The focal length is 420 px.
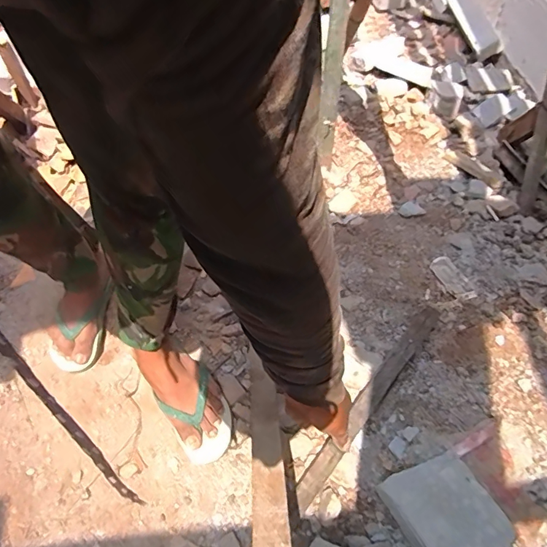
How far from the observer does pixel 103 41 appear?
0.566 ft

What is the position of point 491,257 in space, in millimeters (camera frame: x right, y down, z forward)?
(512, -35, 1044)

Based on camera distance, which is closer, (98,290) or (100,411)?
(100,411)

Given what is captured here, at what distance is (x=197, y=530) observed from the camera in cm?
66.6

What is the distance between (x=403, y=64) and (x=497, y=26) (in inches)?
14.00

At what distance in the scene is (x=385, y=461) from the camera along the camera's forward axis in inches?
29.06

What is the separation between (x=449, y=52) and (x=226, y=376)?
1.517m

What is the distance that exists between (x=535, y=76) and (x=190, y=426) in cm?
145.5

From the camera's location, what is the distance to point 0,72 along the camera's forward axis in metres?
1.257

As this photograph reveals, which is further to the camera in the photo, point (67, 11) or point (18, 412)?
point (18, 412)

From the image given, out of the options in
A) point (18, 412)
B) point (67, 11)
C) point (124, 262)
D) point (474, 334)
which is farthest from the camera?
point (474, 334)

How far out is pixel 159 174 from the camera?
25.3cm

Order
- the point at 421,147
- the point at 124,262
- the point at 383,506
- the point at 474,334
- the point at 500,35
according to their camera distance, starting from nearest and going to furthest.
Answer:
the point at 124,262, the point at 383,506, the point at 474,334, the point at 421,147, the point at 500,35

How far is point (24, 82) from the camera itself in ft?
4.259

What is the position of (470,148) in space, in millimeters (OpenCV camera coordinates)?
(569, -359, 1298)

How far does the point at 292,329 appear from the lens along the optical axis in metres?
0.372

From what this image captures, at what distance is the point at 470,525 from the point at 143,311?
23.25 inches

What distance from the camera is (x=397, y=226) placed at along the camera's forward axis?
110.8cm

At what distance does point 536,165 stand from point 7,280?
1.389m

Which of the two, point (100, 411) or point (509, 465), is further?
point (100, 411)

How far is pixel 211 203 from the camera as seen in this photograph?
0.820 feet

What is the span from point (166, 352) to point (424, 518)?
0.501 m

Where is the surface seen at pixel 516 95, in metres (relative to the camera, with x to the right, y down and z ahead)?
(0.752, -0.551, 1.411)
